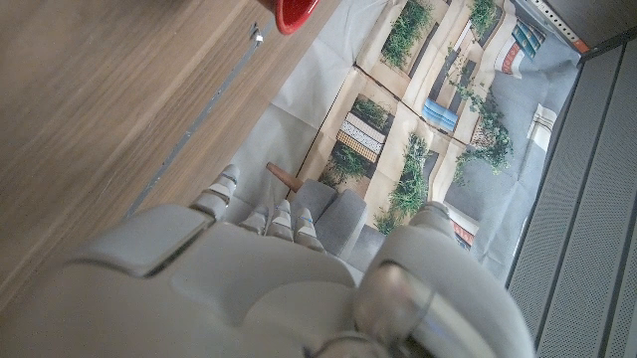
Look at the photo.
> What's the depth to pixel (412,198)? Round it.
approximately 62 centimeters
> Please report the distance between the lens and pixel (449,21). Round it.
approximately 76 centimeters
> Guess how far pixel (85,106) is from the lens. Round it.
approximately 14 centimeters
